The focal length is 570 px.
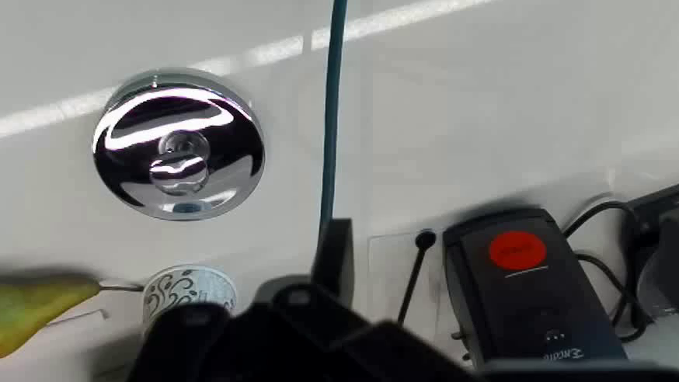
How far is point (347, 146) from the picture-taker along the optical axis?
504 millimetres

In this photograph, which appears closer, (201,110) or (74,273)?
(201,110)

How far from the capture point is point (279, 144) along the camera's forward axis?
494mm

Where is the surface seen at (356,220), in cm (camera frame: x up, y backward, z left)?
(-2.8, -55.1, -1.7)

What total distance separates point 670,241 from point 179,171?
1.291 feet

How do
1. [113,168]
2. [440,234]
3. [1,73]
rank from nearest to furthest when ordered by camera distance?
[1,73] < [113,168] < [440,234]

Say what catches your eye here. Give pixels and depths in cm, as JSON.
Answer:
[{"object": "chrome disc", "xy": [179, 146], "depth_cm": 46.3}]

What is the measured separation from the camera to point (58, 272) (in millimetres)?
535

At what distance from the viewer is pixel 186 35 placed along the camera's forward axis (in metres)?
0.430

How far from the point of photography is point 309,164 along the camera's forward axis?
51.0cm

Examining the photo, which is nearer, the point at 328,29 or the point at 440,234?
the point at 328,29

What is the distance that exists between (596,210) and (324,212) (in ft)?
1.080

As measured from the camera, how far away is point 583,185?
0.568 m

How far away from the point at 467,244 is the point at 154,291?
28.8cm

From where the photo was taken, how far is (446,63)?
0.469m

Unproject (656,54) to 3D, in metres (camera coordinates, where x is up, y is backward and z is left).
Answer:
(0.125, -0.491, -0.289)

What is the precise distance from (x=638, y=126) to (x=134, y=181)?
1.523ft

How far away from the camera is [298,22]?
0.436 meters
